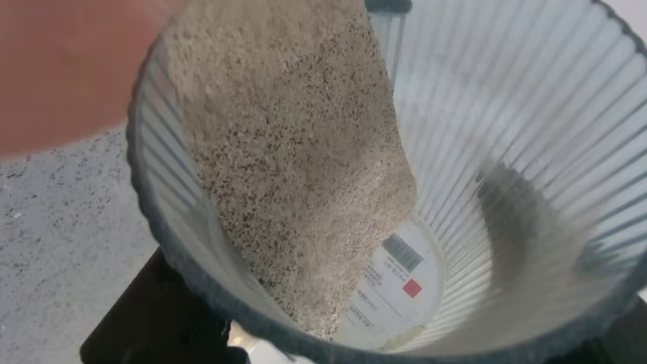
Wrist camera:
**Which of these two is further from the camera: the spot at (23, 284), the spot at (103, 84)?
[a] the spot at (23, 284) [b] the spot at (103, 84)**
[a] the spot at (23, 284)

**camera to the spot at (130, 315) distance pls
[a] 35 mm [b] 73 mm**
[b] 73 mm

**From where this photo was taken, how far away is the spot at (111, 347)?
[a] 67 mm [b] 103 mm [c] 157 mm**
[a] 67 mm

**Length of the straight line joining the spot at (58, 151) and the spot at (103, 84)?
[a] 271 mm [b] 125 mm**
[b] 125 mm

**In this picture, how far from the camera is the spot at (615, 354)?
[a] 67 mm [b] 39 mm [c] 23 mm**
[a] 67 mm

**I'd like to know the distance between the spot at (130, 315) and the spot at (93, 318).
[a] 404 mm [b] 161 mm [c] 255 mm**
[a] 404 mm

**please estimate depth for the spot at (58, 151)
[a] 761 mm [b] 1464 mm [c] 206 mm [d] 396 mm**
[c] 206 mm

